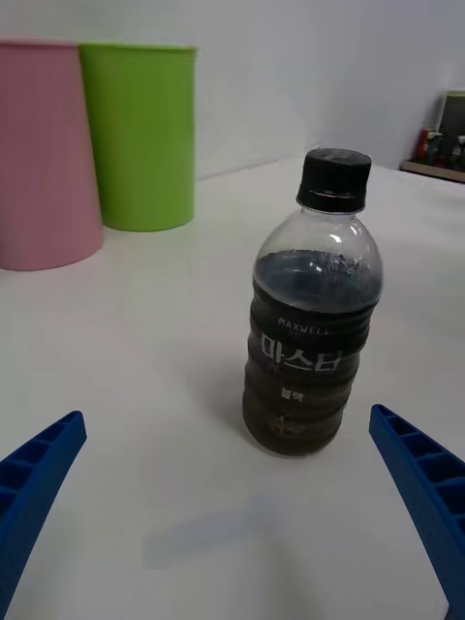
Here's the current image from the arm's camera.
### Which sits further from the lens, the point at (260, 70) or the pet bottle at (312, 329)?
the point at (260, 70)

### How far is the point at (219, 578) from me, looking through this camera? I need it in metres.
0.192 m

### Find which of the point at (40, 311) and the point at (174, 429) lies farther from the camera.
the point at (40, 311)

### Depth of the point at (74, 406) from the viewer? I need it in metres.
0.280 m

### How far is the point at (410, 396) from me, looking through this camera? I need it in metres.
0.300 m

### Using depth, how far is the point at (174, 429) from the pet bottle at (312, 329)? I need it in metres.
0.134 m

